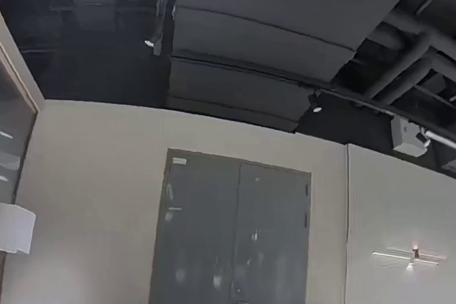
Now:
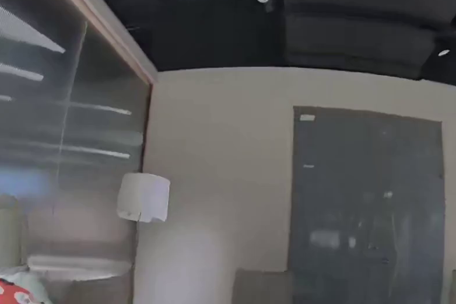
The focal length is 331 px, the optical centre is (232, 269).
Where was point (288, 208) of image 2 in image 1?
[152, 248]
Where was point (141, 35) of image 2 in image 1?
[38, 59]
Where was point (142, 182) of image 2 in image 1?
[9, 214]
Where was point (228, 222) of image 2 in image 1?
[93, 258]
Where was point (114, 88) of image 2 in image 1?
[0, 110]
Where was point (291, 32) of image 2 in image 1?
[175, 77]
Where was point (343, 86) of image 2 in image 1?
[219, 133]
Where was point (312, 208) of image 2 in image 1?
[176, 249]
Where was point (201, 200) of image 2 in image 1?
[68, 234]
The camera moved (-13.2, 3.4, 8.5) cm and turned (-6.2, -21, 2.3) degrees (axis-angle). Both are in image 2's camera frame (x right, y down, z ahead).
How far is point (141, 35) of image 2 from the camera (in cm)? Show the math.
Match in image 1: (38, 59)
Lens distortion: too large to triangulate
Estimated depth: about 296.4 cm
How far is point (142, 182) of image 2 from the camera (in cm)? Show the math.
Match in image 1: (9, 214)
Lens distortion: too large to triangulate
Estimated depth: about 210.8 cm
